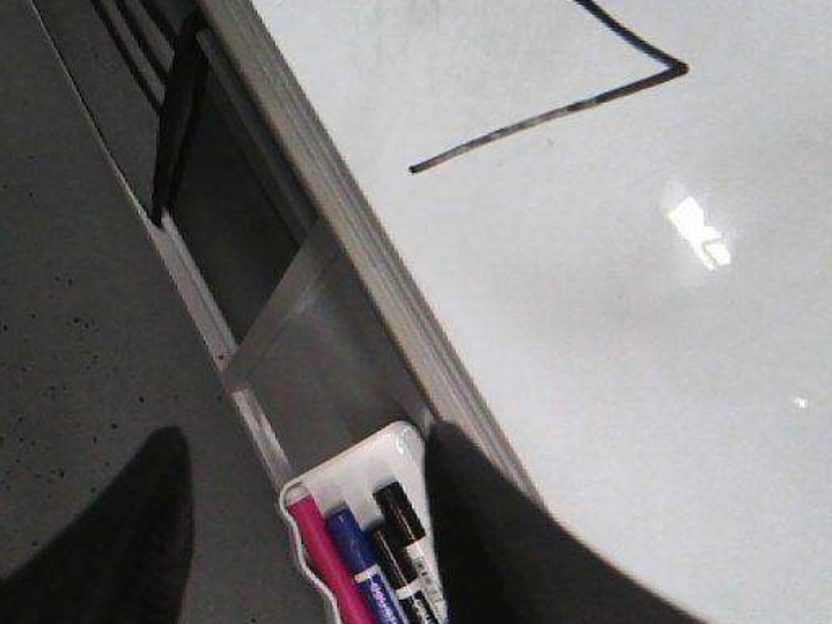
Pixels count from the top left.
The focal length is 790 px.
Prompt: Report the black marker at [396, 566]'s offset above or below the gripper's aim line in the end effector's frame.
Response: down: 22.1 centimeters

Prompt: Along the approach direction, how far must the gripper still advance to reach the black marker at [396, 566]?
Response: 23.4 centimeters

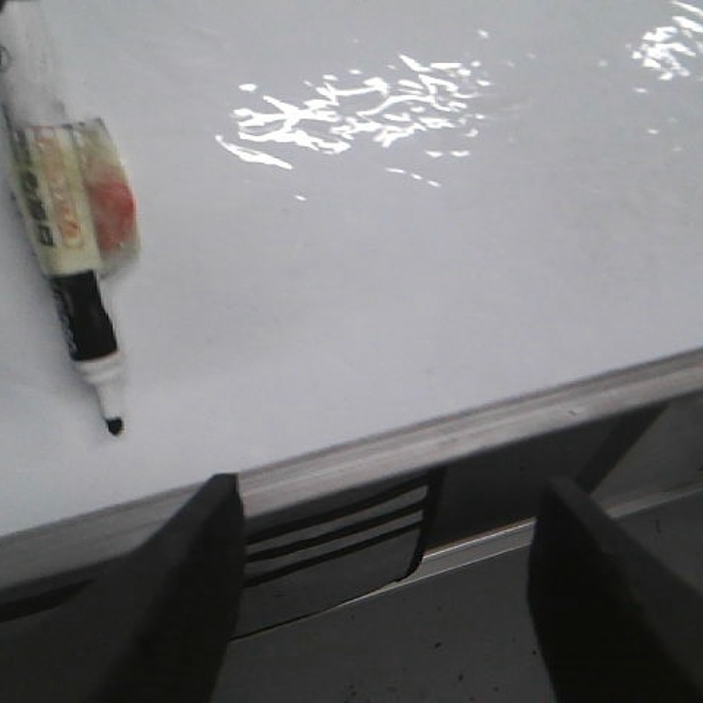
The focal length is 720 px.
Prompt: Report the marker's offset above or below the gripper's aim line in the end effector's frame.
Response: up: 4.2 centimeters

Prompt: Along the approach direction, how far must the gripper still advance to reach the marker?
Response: 9.3 centimeters

